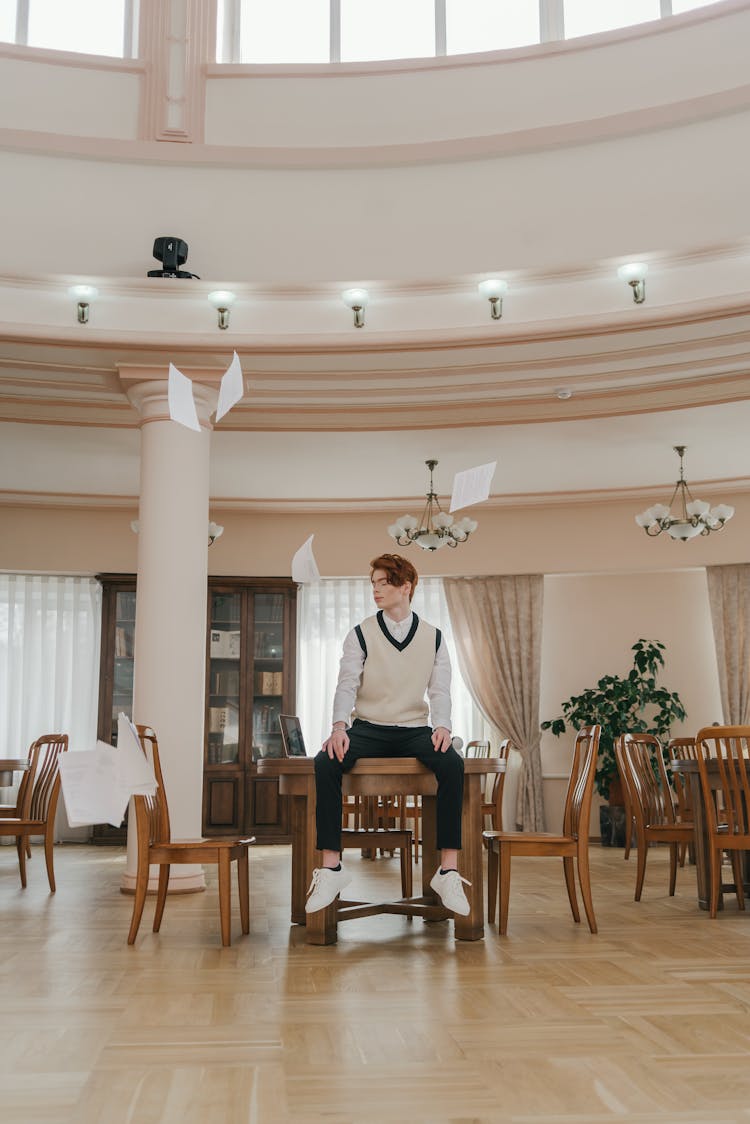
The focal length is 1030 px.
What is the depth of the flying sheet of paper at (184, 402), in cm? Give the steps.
Edge pixels: (174, 365), (186, 428)
Actual size ≈ 27.0 cm
Size in the image = √((186 − 174)² + (428 − 365)²) = 64 px
Distance = focal length × actual size / size in the image = 1030 × 27.0 / 64 = 434.5 cm
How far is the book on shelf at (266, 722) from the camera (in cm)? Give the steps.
Edge pixels: (266, 703), (266, 742)
Actual size ≈ 35.9 cm
Size in the image = 742 − 703 = 39 px
Distance = focal length × actual size / size in the image = 1030 × 35.9 / 39 = 948.1 cm
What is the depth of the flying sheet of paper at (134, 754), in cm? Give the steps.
Edge pixels: (122, 712), (142, 795)
Actual size ≈ 32.9 cm
Size in the image = √((142 − 122)² + (795 − 712)²) = 85 px
Distance = focal length × actual size / size in the image = 1030 × 32.9 / 85 = 398.7 cm
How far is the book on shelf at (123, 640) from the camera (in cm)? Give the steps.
Edge pixels: (121, 627), (120, 658)
Actual size ≈ 28.9 cm
Size in the image = √((121 − 120)² + (658 − 627)²) = 31 px
Distance = focal length × actual size / size in the image = 1030 × 28.9 / 31 = 960.2 cm
